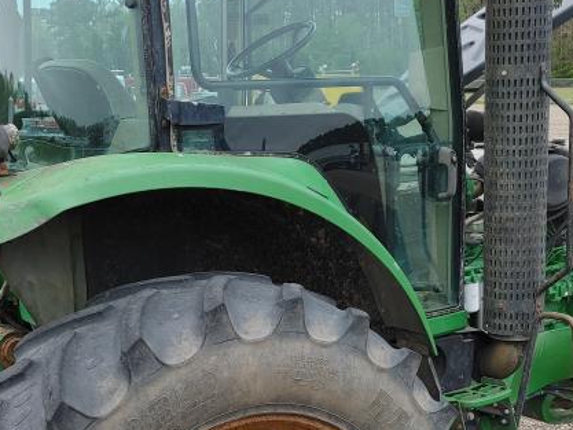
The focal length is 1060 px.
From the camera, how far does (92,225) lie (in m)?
2.51

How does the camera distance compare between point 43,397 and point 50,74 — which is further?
point 50,74

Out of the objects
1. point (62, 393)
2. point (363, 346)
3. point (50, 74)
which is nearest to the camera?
point (62, 393)

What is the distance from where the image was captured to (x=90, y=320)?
7.07ft

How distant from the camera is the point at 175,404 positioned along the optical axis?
2069 millimetres

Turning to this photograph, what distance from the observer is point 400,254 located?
121 inches

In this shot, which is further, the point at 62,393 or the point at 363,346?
the point at 363,346

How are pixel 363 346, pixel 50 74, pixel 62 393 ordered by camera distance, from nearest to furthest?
pixel 62 393 < pixel 363 346 < pixel 50 74

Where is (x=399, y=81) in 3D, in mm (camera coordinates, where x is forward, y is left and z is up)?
(3031, -311, 366)

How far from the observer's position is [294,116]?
2.82 metres

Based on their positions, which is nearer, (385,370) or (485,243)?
(385,370)

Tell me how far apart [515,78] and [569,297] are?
3.69 ft

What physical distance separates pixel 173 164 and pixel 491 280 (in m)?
1.29

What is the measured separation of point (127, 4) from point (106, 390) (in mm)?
997

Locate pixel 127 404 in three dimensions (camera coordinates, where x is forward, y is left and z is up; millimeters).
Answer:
(2005, 308, -365)

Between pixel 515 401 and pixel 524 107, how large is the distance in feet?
3.03

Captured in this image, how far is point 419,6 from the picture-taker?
304 centimetres

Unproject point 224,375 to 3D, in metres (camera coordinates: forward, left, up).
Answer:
(2.13, 0.13, -0.33)

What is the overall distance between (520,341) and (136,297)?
147 cm

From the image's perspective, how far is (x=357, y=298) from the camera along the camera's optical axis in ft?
9.50

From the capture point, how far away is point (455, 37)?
3088 millimetres

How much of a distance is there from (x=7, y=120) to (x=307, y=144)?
859mm

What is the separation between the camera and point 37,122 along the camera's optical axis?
9.35 ft
